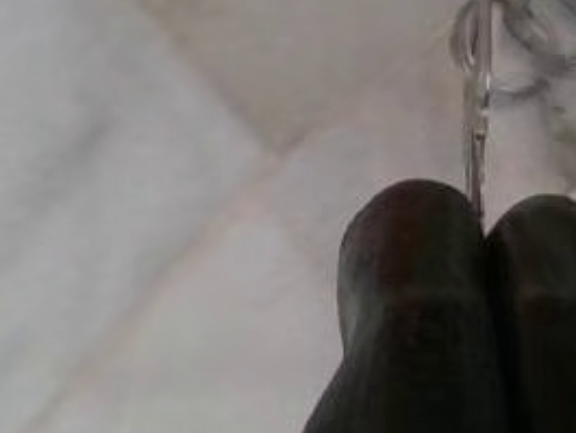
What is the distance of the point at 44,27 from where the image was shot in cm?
63.8

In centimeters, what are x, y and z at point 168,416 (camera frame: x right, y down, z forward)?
(-7.9, 13.6, 61.4)

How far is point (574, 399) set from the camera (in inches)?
2.39

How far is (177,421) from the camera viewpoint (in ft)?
2.011

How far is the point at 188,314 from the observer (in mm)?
618

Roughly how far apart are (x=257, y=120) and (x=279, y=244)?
88 millimetres

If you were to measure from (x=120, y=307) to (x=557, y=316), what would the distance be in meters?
0.570

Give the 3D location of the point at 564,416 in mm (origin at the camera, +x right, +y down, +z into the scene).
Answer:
(19, 14, 60)

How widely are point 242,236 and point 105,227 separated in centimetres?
9.3

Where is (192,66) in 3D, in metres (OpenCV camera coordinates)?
(-0.066, -0.105, 0.631)

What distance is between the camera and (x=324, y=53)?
62.7 centimetres

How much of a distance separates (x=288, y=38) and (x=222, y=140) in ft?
0.283

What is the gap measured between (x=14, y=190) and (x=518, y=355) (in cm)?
59.9

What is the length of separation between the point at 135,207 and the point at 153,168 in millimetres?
29

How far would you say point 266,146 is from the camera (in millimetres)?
624

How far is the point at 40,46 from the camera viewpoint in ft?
2.091

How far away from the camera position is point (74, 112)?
0.633 meters

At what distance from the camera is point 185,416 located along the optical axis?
2.011 ft
